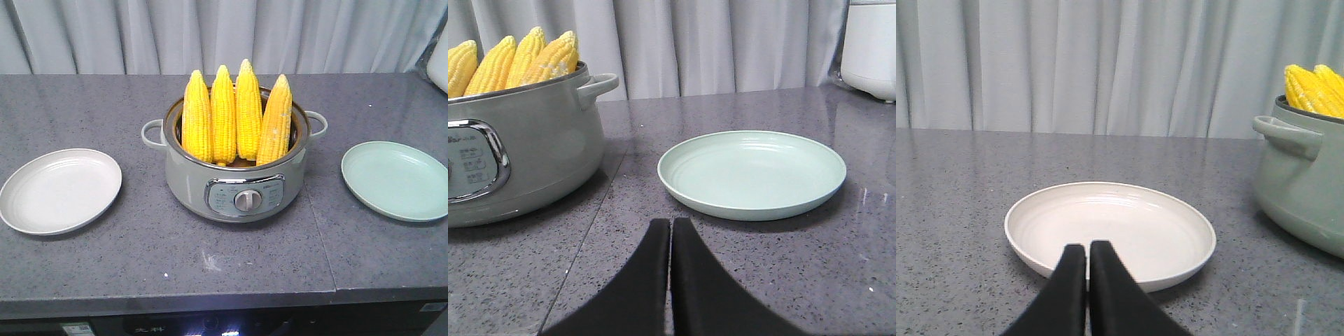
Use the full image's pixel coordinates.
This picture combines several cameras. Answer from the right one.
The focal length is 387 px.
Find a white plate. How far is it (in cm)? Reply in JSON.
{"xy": [1110, 230], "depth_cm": 39.7}
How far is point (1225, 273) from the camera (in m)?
0.35
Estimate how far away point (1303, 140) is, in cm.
34.8
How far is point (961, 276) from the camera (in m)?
0.33
